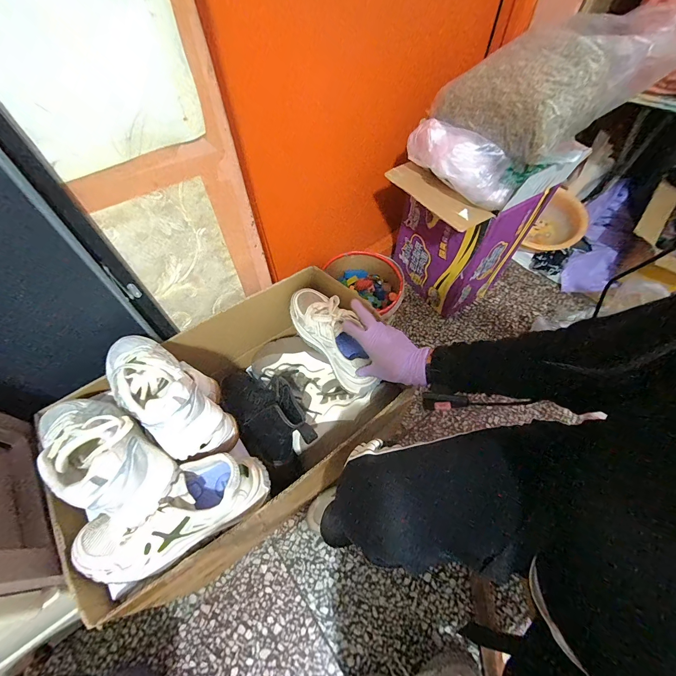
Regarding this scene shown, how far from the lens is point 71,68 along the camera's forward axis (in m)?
0.337

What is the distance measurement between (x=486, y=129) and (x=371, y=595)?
37.53 inches

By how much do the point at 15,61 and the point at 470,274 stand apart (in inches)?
34.37

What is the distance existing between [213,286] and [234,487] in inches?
15.10

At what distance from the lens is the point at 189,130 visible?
0.429 m

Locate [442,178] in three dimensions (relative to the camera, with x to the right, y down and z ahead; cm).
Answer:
(22.3, -33.9, 67.9)

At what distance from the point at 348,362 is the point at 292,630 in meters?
0.538

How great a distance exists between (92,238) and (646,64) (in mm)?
965

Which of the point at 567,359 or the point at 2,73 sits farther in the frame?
the point at 567,359

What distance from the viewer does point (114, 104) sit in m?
0.372

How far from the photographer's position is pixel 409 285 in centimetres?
108.4

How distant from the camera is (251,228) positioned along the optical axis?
60.1 cm

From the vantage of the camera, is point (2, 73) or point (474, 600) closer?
point (2, 73)

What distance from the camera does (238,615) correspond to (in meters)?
0.643

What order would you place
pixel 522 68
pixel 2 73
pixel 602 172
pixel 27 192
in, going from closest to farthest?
pixel 2 73
pixel 27 192
pixel 522 68
pixel 602 172

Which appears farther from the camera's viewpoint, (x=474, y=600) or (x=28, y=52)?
(x=474, y=600)

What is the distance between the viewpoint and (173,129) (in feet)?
1.374

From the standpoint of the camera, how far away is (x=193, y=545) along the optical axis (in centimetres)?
45.6

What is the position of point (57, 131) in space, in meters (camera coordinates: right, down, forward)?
(-0.316, -0.232, 0.360)

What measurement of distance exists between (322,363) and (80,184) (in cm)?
48.9

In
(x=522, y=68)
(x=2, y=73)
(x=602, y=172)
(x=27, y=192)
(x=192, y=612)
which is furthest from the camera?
(x=602, y=172)

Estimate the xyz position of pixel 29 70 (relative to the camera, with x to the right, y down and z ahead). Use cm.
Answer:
(-31.0, -26.9, 32.1)

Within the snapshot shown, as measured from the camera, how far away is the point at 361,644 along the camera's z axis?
24.19 inches
